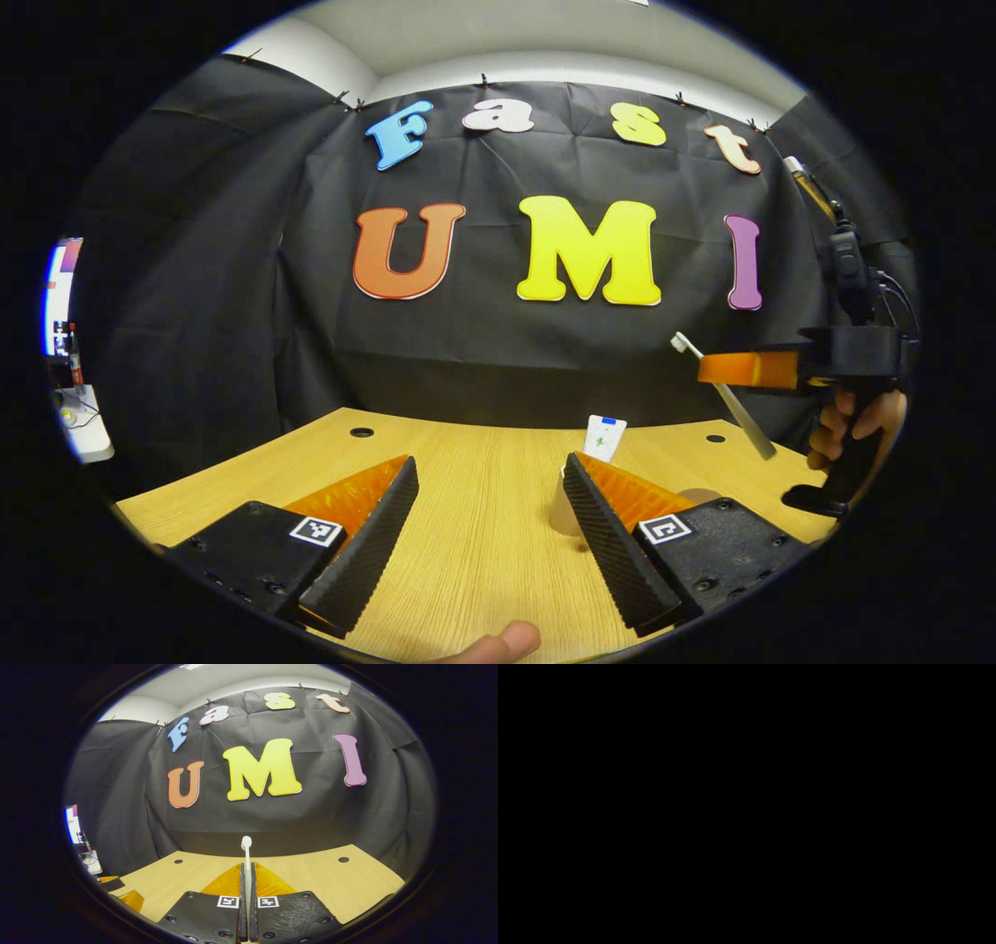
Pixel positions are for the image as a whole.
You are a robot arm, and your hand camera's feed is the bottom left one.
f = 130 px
1. which of the point at (x=207, y=760) and the point at (x=313, y=870) does the camera see from farther away
The point at (x=207, y=760)
2. what depth is the point at (x=224, y=800) at
648 mm
3. So how far away from us is the point at (x=154, y=867) in this picture?
479 mm
4. Please tell me the depth of the point at (x=177, y=875) as seen from the camera.
439 mm
5. What's the depth to the point at (x=350, y=804)?
461 mm
6. How far is the point at (x=311, y=858) from me, looking through this camera?
511 mm
